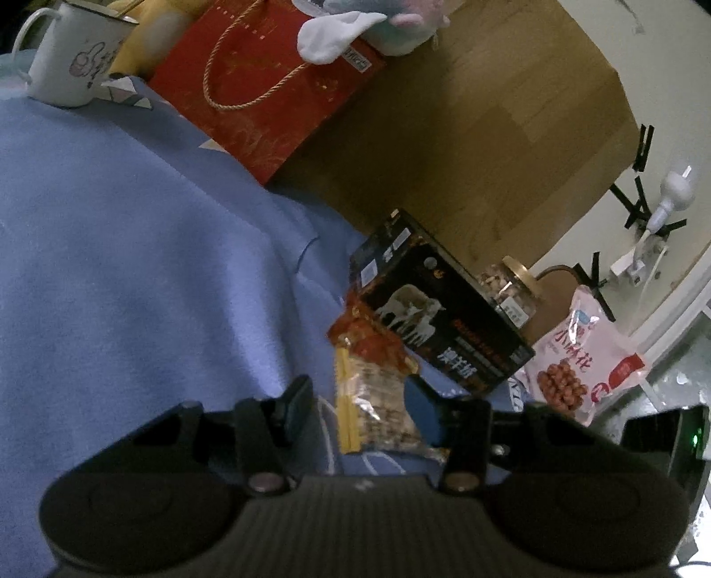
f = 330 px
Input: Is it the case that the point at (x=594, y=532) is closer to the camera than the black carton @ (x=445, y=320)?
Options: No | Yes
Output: Yes
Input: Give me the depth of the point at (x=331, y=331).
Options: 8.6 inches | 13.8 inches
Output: 8.6 inches
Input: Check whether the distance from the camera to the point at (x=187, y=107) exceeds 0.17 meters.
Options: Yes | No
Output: Yes
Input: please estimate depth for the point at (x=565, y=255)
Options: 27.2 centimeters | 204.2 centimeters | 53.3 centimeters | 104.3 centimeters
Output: 53.3 centimeters
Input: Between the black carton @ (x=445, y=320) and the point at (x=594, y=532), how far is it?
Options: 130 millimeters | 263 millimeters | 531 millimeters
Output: 263 millimeters
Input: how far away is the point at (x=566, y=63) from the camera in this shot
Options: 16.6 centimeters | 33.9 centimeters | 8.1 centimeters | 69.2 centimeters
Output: 33.9 centimeters
